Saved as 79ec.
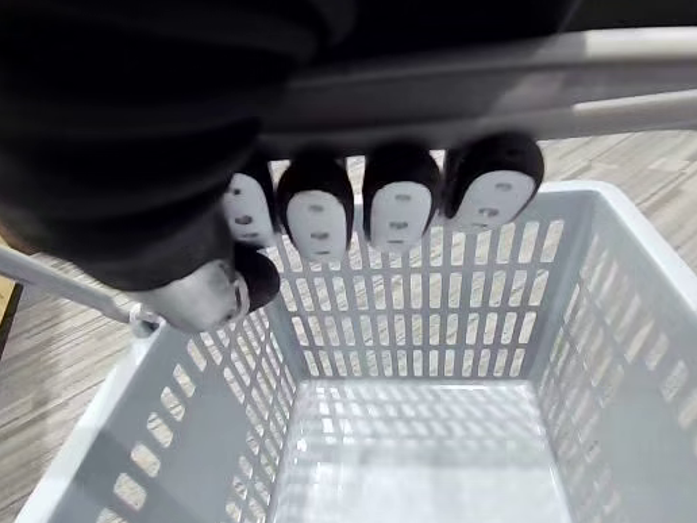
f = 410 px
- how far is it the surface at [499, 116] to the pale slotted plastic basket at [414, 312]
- 10.9 inches
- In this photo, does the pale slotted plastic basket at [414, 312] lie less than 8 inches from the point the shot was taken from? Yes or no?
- No
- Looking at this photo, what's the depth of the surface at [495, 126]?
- 3.0 inches
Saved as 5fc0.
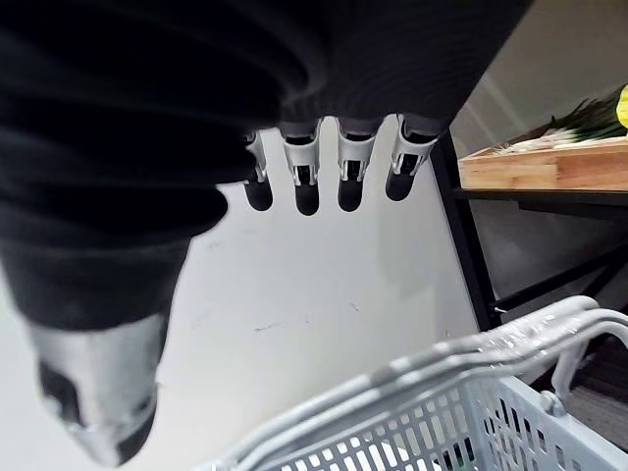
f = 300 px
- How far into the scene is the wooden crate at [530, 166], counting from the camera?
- 18.8 inches
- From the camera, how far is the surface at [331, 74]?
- 2.5 inches
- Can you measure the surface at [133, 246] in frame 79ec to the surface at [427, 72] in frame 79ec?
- 2.2 inches
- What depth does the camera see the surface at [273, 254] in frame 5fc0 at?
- 21.3 inches
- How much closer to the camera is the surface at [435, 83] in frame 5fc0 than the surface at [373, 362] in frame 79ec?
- 12.3 inches
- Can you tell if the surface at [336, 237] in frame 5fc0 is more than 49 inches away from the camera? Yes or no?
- No
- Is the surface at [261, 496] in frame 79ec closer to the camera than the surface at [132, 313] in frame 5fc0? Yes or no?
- No
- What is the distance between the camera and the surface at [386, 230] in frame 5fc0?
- 24.0 inches
